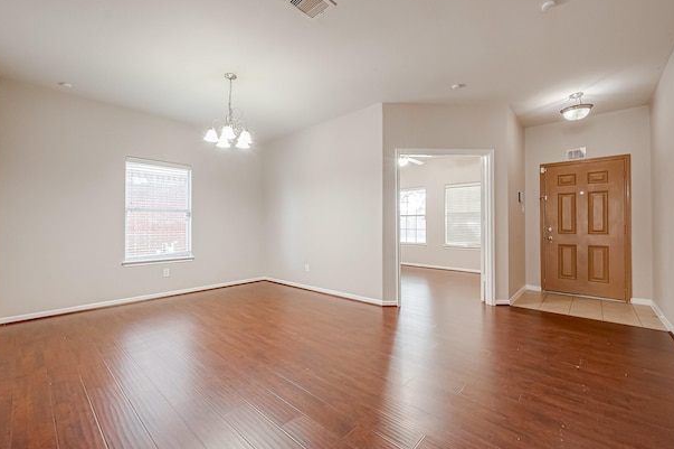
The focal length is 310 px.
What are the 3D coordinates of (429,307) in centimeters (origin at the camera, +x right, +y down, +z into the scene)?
(127, 114, 432)

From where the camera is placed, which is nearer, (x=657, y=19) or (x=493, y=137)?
(x=657, y=19)

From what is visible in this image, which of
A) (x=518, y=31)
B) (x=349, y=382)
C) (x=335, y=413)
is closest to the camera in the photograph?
(x=335, y=413)

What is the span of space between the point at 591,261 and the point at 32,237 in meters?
7.71

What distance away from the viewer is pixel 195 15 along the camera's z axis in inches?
95.3

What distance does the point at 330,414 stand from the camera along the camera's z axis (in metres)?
1.88

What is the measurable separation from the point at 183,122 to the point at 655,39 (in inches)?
227

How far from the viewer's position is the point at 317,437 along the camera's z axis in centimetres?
168

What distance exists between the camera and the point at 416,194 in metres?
8.31

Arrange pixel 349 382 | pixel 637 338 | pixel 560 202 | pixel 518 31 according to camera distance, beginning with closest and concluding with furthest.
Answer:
pixel 349 382 < pixel 518 31 < pixel 637 338 < pixel 560 202

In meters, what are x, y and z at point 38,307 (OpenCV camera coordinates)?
(-3.62, 1.00, 3.68)

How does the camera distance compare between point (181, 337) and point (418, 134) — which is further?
point (418, 134)

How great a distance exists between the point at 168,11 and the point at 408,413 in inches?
131

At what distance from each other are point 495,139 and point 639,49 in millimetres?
1602

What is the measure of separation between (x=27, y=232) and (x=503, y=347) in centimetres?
538

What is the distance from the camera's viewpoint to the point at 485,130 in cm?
440

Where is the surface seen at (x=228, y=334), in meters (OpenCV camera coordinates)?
(-1.14, 1.14, 3.23)

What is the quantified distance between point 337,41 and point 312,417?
117 inches

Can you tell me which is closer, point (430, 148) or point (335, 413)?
point (335, 413)

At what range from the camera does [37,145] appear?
367cm

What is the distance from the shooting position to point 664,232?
3.61 m

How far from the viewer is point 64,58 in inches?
120

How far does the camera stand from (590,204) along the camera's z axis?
492cm
